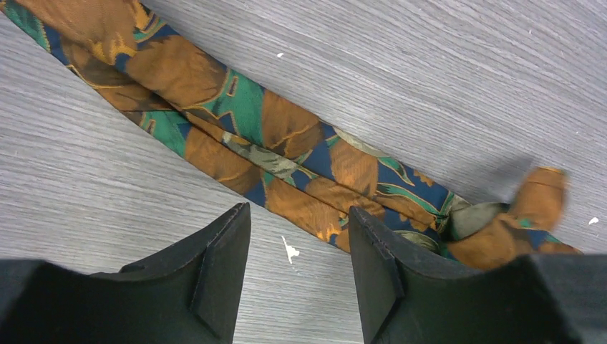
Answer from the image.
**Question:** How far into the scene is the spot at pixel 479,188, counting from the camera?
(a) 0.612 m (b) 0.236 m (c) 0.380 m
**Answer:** b

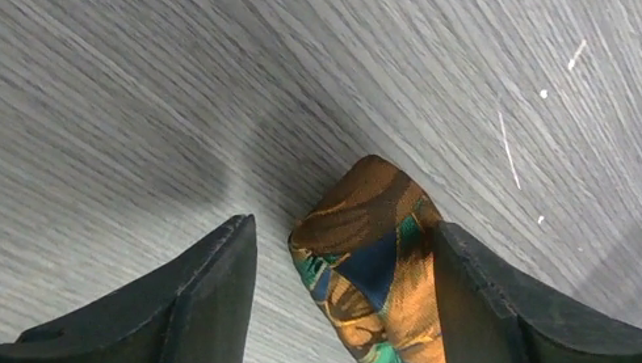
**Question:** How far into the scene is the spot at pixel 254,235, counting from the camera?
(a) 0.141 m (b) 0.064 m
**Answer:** a

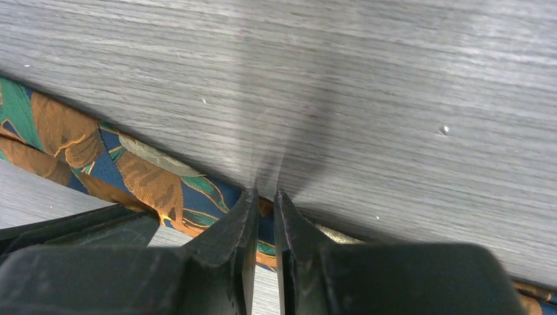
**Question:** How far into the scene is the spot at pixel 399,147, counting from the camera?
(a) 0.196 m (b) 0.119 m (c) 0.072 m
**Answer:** b

